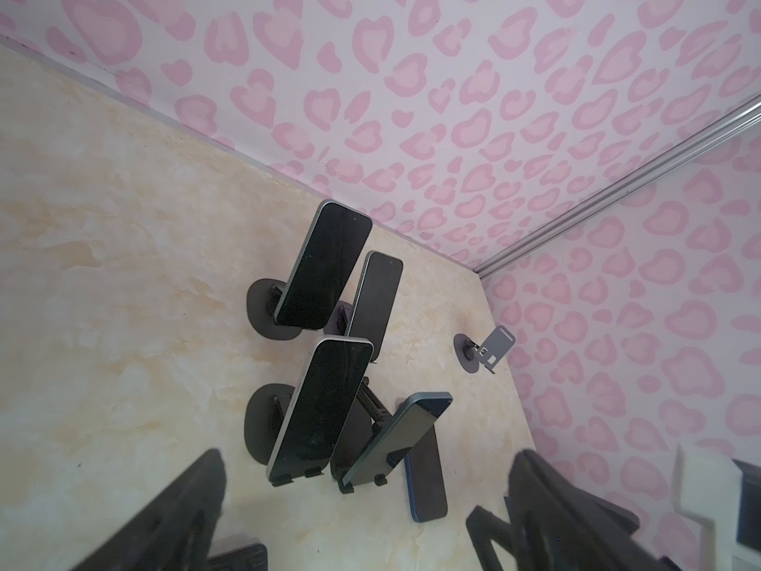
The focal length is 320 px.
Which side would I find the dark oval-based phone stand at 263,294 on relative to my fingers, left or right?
left
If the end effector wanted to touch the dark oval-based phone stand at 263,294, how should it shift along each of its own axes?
13.3 cm left, 11.1 cm down, 31.4 cm forward
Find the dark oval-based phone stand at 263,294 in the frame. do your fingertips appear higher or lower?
lower
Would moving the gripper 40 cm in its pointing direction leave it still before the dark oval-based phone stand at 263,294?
nope
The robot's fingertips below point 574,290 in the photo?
yep
